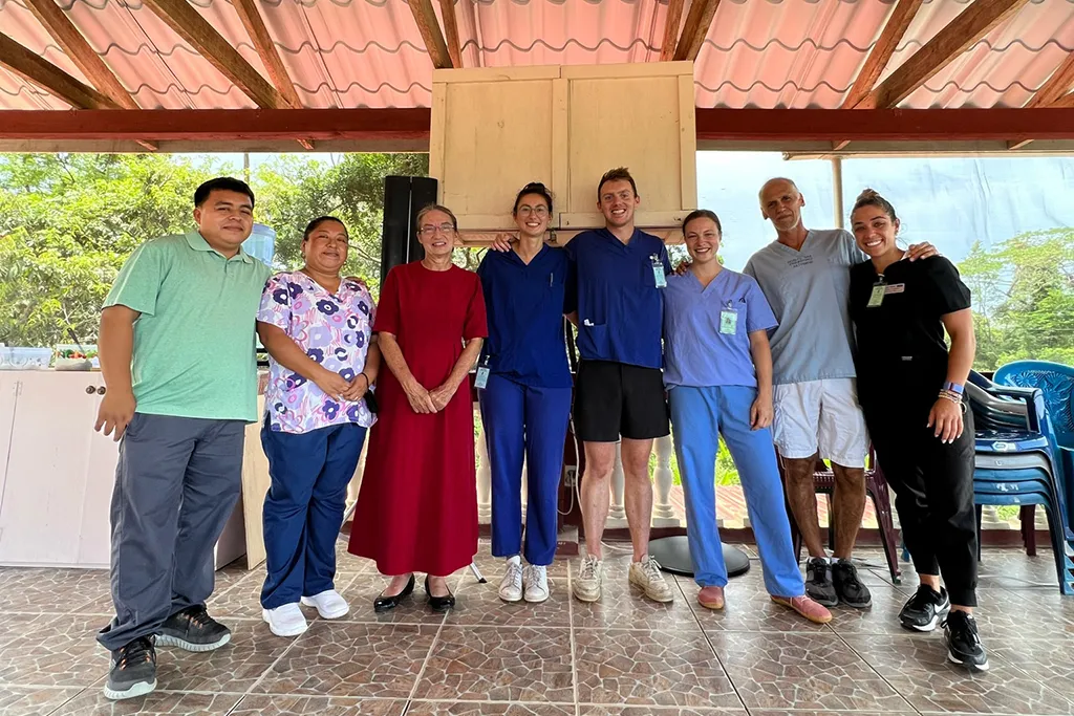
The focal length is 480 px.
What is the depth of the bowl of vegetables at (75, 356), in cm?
253.7
